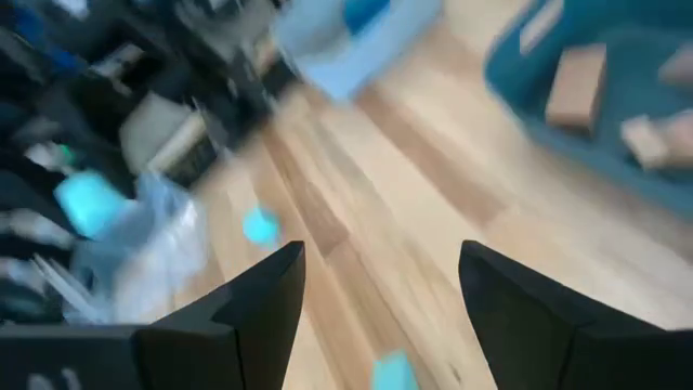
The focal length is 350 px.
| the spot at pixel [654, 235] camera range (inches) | 8.9 |
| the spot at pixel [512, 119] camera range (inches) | 12.5 |
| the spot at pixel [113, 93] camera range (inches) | 9.6 |
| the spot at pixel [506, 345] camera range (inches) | 3.1 |
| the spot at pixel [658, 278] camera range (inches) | 8.5 |
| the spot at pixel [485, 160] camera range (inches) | 12.3 |
